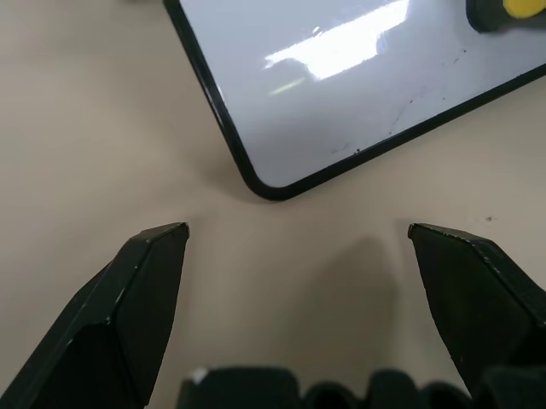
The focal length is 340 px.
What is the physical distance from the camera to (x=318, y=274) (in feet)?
0.35

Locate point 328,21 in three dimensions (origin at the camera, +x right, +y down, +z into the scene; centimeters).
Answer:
(1.7, -5.8, 10.4)

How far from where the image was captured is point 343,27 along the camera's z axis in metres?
0.10

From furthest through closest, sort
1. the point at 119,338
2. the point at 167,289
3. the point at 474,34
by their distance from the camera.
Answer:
1. the point at 474,34
2. the point at 167,289
3. the point at 119,338

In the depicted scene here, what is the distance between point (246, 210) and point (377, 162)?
0.05 m

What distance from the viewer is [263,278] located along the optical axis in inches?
4.18

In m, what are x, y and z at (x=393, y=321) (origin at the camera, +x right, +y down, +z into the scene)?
(0.037, 0.036, 0.102)

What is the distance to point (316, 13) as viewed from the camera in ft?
0.34

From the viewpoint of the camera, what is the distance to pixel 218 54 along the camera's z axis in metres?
0.10

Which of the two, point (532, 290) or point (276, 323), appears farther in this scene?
point (276, 323)

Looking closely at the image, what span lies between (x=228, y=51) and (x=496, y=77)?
9.6cm

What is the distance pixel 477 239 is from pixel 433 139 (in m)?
0.06

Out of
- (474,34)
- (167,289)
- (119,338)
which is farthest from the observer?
(474,34)

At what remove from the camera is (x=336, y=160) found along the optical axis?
110 millimetres

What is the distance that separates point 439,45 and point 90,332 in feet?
0.43

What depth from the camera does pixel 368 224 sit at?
113 millimetres

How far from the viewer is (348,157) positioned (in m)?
0.11

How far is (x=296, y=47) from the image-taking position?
0.338 feet

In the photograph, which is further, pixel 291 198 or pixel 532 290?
pixel 291 198

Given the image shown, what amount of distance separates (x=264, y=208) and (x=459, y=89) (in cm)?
8.0

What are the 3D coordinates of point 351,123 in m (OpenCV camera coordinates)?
(0.026, -0.027, 0.110)

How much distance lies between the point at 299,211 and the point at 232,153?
30 mm
